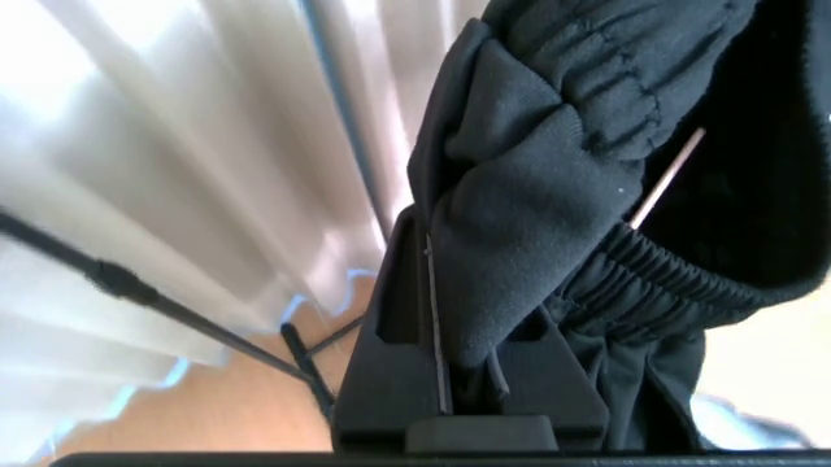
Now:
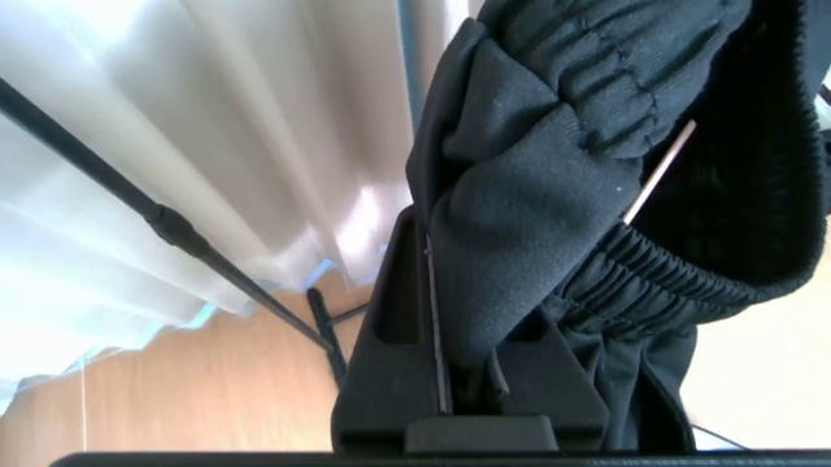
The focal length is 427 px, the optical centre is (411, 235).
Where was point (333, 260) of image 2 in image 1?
[303, 295]
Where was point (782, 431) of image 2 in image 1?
[753, 384]
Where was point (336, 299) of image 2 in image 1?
[312, 330]
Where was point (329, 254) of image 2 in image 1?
[299, 290]
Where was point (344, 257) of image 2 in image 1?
[315, 291]
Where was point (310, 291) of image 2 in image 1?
[284, 327]
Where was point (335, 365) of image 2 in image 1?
[319, 395]
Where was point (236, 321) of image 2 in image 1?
[213, 371]
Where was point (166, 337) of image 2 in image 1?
[141, 401]
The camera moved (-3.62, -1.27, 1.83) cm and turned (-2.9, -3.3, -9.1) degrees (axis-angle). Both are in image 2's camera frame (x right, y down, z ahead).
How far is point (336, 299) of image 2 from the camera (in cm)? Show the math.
Same point in image 1: (312, 330)
Lens distortion: small
Corrected for the turn = (312, 330) rotated by (2.9, 3.3, 9.1) degrees = (327, 292)
Shift in x = 327 - 336 = -9 px, too small to triangulate
Depth ≈ 135.6 cm
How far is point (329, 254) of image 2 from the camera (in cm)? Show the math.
Same point in image 1: (299, 290)
Lens distortion: small
Corrected for the turn = (299, 290) rotated by (2.9, 3.3, 9.1) degrees = (320, 252)
Shift in x = 320 - 329 = -9 px, too small to triangulate
Depth ≈ 130.8 cm
